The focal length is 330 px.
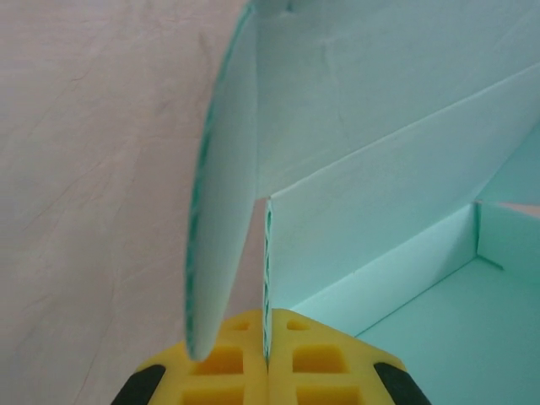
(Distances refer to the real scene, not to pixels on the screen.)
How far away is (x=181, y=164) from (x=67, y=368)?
0.400 feet

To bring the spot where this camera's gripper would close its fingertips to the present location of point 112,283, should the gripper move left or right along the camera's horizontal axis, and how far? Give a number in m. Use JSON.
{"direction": "left", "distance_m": 0.081}

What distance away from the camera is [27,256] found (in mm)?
174

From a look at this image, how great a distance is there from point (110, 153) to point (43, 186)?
0.042 m

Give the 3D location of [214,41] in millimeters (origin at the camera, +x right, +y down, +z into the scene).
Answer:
(-38, -123, 251)

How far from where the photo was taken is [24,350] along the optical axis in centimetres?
15.7

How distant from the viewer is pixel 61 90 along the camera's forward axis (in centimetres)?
21.7

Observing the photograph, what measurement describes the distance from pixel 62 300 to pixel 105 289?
0.021 metres

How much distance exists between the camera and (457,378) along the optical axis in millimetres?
159

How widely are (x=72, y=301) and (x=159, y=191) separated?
7.4 centimetres

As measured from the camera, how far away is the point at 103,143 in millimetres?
206

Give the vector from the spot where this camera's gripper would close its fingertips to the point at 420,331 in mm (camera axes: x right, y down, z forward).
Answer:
(80, 31, 77)

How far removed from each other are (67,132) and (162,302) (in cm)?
12.3

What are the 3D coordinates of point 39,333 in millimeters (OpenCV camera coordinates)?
(-111, 64, 161)

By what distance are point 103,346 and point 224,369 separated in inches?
4.76

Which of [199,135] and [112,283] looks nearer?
[112,283]

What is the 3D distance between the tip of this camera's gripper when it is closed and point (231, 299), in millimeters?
89

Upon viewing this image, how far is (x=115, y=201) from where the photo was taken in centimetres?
19.2

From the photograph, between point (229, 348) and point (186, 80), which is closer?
point (229, 348)

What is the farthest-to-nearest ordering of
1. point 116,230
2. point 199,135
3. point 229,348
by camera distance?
1. point 199,135
2. point 116,230
3. point 229,348

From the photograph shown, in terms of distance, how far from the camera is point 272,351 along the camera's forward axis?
0.222ft

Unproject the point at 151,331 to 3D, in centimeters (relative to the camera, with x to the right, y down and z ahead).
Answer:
(-5.8, 6.5, 16.8)

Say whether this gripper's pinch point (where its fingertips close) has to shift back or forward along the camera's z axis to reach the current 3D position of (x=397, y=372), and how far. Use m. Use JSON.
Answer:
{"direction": "back", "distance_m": 0.033}

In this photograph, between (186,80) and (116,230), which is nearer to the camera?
(116,230)

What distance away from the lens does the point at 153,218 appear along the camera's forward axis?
0.191 meters

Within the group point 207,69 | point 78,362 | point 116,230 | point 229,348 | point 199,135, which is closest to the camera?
point 229,348

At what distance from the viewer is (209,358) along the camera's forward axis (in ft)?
0.226
